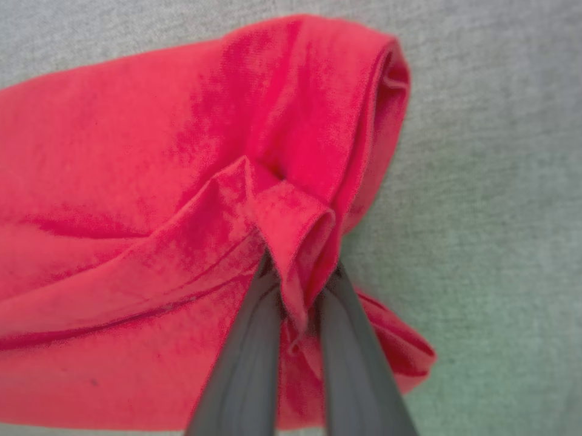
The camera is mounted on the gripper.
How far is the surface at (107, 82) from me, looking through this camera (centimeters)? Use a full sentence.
Relative to the camera, the surface at (107, 82) sits at a depth of 10.1 centimeters.
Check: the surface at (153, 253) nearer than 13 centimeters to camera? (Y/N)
Y
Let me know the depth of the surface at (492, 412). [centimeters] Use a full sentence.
The camera is separated from the surface at (492, 412) by 8.3 centimeters.
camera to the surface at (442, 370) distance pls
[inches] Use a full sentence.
Measured from the camera, the surface at (442, 370) is 3.3 inches away.
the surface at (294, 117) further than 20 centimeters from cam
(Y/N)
N
